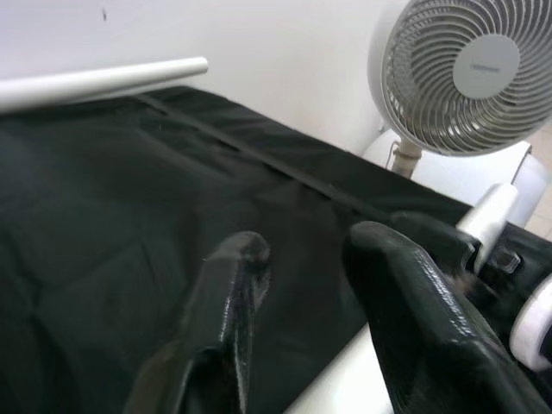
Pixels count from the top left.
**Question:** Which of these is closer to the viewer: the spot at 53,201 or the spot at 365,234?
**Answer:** Out of the spot at 53,201 and the spot at 365,234, closest to the camera is the spot at 365,234.

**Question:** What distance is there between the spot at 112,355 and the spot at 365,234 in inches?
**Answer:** The segment joining the spot at 112,355 and the spot at 365,234 has a length of 7.6 inches.

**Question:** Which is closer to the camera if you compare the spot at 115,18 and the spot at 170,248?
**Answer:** The nearer to the camera, of the spot at 115,18 and the spot at 170,248, is the spot at 170,248.

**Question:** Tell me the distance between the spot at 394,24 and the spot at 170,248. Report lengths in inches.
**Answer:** The spot at 394,24 and the spot at 170,248 are 17.3 inches apart.

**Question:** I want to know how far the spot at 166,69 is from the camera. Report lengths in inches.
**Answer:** The estimated depth of the spot at 166,69 from the camera is 22.9 inches.

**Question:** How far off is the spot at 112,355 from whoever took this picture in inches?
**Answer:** The spot at 112,355 has a depth from the camera of 8.3 inches.

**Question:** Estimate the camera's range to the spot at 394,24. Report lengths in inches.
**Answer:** Measured from the camera, the spot at 394,24 is 19.6 inches away.

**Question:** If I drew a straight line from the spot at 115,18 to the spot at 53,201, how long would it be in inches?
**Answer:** The direct distance between the spot at 115,18 and the spot at 53,201 works out to 12.5 inches.

